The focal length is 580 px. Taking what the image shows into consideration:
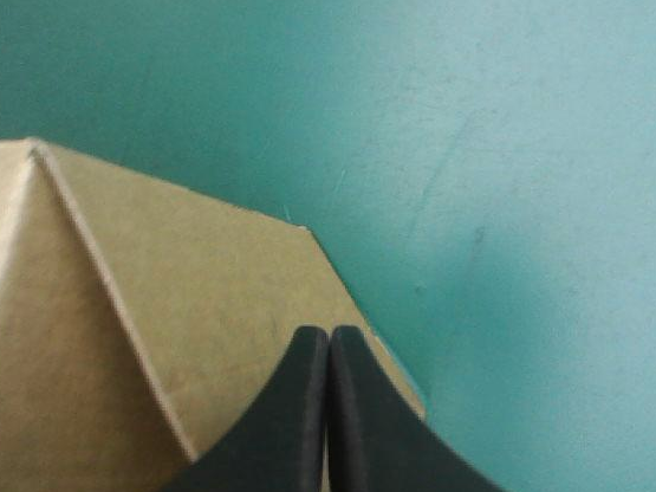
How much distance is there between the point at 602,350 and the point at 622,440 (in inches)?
1.52

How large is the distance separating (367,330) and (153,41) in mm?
192

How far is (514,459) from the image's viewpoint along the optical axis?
0.891 feet

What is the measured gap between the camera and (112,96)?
0.32 m

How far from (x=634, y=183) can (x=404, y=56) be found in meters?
0.12

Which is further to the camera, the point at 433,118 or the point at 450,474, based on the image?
the point at 433,118

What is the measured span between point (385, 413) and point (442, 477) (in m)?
0.02

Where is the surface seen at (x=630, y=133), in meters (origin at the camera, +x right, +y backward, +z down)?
(0.132, -0.257, -0.050)

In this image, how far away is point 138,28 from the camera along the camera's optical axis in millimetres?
314

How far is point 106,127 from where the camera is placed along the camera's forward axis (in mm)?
321

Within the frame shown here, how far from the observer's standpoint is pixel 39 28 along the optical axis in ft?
1.08

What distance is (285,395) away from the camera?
91mm

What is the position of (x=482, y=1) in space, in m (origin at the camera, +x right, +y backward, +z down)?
(0.072, -0.270, -0.114)

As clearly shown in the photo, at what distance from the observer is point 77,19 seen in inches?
12.71

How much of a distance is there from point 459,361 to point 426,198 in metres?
0.08

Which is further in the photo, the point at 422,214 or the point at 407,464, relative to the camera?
the point at 422,214

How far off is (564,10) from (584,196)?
85 mm

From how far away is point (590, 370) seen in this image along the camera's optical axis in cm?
26.3

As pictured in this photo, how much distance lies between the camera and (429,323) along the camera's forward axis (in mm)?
281

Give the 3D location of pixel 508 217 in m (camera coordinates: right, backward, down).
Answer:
(0.083, -0.270, -0.013)

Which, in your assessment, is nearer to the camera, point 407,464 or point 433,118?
point 407,464
